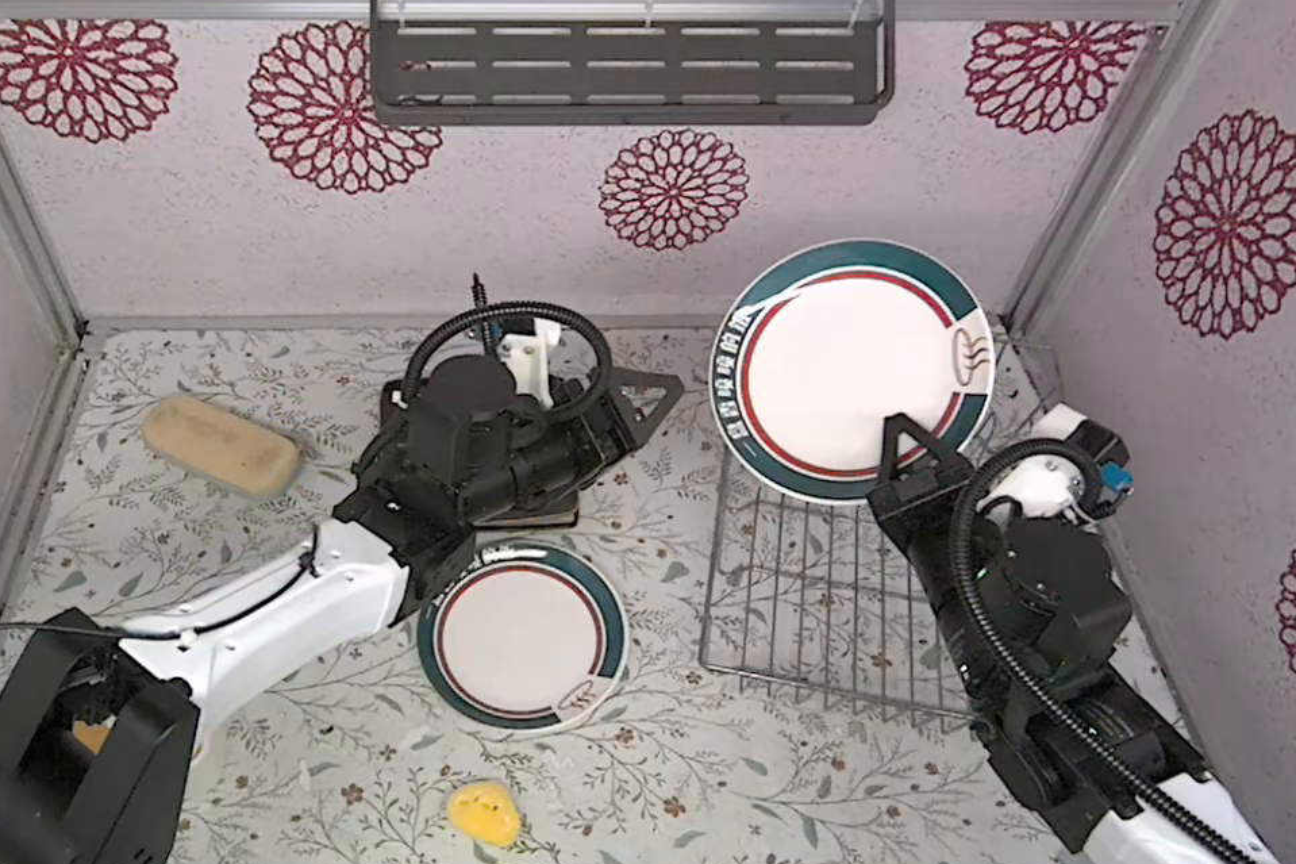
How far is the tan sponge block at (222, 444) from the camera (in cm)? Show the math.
Actual span ≈ 18.8 cm
Edge pixels: (142, 417), (303, 471)
Apparent span = √((303 − 142)² + (471 − 417)²) = 170 px
Focal length ≈ 1010 px
Distance = focal length × actual span / apparent span = 1010 × 18.8 / 170 = 111.7 cm
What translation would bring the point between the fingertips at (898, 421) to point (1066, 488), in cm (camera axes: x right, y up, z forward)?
6.7, -4.2, -9.9
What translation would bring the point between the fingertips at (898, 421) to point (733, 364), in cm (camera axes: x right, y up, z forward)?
-10.8, 4.4, 5.2
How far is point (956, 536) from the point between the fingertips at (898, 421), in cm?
18.9
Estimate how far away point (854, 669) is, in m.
0.939
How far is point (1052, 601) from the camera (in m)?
0.528
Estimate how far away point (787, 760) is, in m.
0.897
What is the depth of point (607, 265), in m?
1.226
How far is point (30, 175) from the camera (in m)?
1.102
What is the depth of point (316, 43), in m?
0.998
